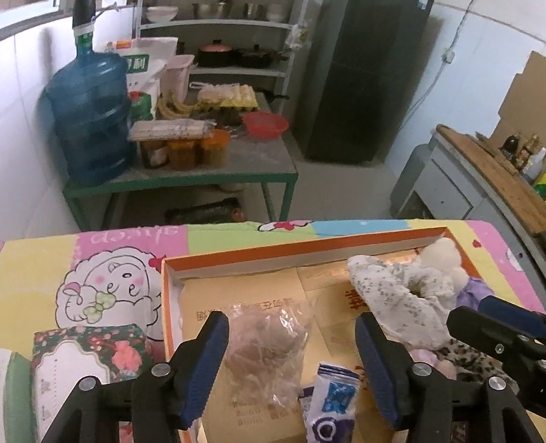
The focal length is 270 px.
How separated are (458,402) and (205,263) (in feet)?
0.605

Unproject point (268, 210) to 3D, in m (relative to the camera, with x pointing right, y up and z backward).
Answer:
(-0.025, 0.057, -1.407)

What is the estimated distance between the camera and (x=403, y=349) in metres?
0.079

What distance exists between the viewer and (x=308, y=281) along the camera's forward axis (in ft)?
0.741

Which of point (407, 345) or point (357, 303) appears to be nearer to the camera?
point (407, 345)

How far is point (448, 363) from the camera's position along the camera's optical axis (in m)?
0.137

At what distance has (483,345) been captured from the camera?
93 mm

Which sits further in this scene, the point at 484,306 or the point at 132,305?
the point at 132,305

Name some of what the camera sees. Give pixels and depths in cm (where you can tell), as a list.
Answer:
- crumpled clear plastic bag (265, 350)
- floral-print box (83, 354): 10.6 cm
- blue water jug (91, 120)
- orange-rimmed cardboard box (299, 250): 22.2 cm
- green table (178, 176): 77.9 cm
- blue-and-white packet (330, 410): 12.2 cm

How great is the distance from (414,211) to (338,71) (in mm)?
983

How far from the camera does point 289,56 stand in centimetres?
149.0

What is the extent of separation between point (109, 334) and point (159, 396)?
3.43 inches

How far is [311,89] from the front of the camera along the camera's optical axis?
1.715m

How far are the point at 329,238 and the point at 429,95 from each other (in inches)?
73.94

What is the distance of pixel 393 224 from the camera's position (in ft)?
1.008

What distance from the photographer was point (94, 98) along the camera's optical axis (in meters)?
0.567

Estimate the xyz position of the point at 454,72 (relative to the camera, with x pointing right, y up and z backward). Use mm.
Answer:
(1129, 1012, -1232)

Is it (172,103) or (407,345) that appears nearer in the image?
(407,345)
